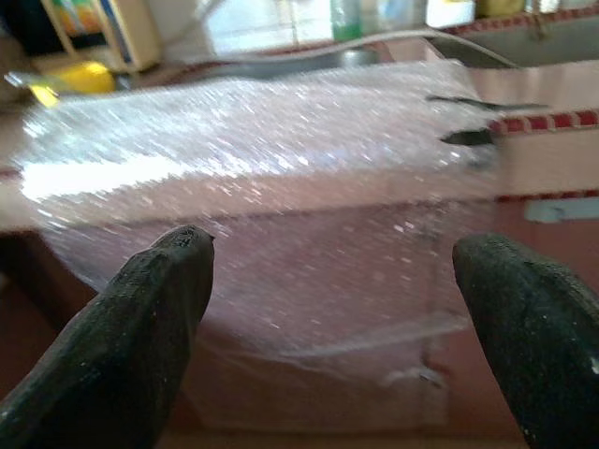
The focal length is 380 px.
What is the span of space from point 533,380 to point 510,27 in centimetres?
81.8

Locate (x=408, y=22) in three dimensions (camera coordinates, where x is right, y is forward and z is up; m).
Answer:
(0.215, 0.727, 0.381)

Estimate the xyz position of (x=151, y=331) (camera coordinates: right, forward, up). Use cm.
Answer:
(-2.5, 6.4, -2.0)

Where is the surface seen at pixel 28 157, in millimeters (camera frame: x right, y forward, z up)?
(-295, 406, 66)

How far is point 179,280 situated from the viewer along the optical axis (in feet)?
0.251

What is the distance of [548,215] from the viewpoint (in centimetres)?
41.9

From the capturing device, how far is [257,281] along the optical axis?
0.476 metres

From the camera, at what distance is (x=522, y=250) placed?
83 mm

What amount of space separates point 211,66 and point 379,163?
1.949ft

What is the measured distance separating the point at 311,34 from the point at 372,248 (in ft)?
1.971

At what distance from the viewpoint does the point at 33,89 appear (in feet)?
1.811

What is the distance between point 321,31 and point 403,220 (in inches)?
23.72

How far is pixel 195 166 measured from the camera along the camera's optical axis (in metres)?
0.358

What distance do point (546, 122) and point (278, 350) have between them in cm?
47.3

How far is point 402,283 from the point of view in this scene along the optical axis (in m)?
0.439

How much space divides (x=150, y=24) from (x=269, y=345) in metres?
0.697

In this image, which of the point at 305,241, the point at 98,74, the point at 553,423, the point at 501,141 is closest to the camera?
the point at 553,423

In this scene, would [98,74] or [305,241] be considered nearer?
[305,241]

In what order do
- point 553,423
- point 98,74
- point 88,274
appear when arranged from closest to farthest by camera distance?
point 553,423, point 88,274, point 98,74

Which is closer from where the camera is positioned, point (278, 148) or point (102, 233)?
point (278, 148)

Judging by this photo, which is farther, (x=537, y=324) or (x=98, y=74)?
(x=98, y=74)

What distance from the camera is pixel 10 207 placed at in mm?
432

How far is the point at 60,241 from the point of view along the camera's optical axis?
0.448 meters
